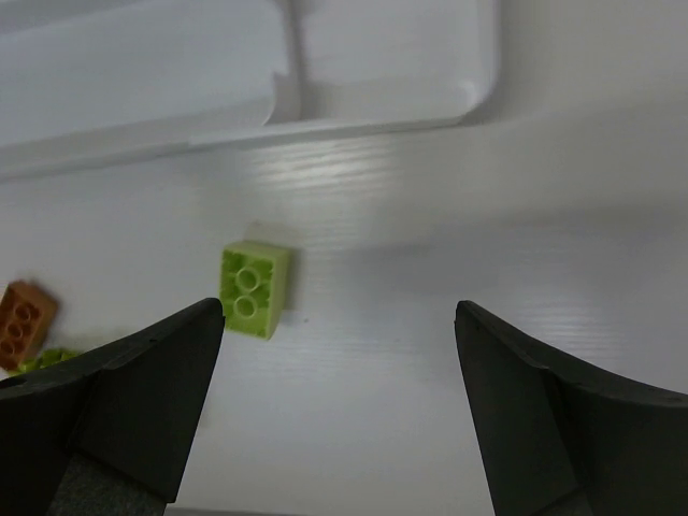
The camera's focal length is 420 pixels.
**Question:** How far does the lime lego sit from the gripper fingertips? Measure in centimetres.
**Answer:** 8.9 cm

